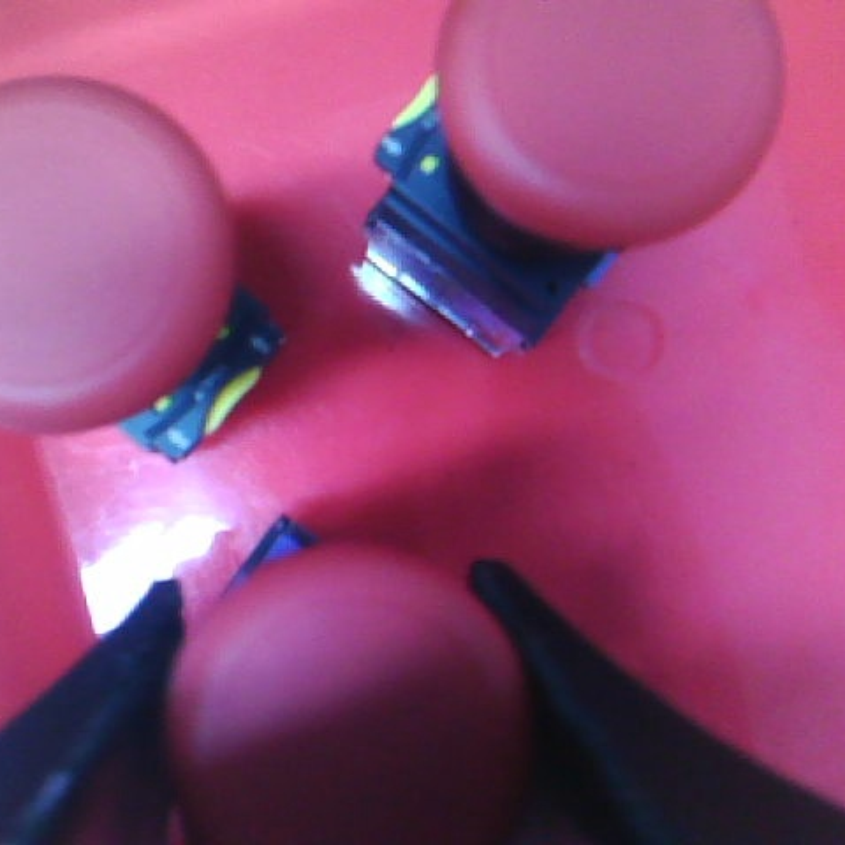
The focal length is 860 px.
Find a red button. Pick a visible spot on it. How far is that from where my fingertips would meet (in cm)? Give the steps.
Where the fingertips would meet: pixel (342, 640), depth: about 11.7 cm
Red button: pixel (609, 122), depth: about 9.2 cm
Ahead = object depth - fingertip depth = 9.2 - 11.7 = -2.5 cm
Right of the fingertips: about 2.8 cm
Down from the fingertips: about -6.1 cm
Total distance = sqrt(ahead^2 + right^2 + down^2) = sqrt((-2.5)^2 + 2.8^2 + (-6.1)^2) = 7.2 cm
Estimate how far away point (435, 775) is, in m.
0.08
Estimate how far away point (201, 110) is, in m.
0.17
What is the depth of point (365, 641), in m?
0.08
